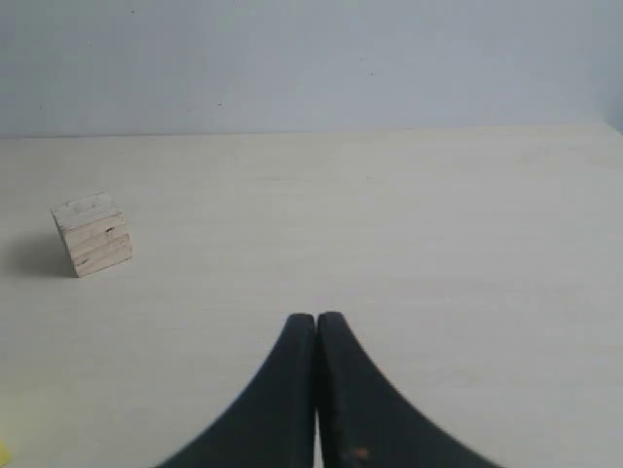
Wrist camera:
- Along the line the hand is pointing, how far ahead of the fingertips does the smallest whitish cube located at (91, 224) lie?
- 28.5 cm
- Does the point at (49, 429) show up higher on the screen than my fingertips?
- no
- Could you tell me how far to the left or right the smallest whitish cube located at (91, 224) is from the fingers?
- left by 18.4 cm
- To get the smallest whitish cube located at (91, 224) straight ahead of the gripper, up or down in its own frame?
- down
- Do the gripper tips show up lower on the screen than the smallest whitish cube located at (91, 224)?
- yes
